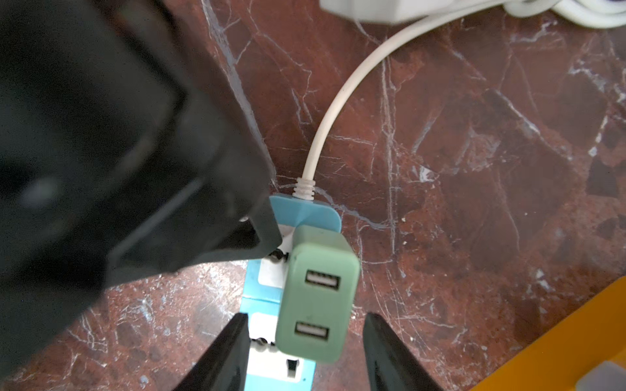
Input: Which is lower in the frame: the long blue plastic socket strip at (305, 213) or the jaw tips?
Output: the jaw tips
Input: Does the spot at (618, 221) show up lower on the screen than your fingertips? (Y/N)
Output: N
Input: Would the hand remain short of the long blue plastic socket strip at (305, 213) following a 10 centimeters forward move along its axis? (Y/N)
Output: N
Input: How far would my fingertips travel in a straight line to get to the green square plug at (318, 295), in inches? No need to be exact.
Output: 1 inch
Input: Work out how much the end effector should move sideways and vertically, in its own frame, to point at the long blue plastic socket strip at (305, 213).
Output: left: 0.2 centimeters, up: 2.6 centimeters
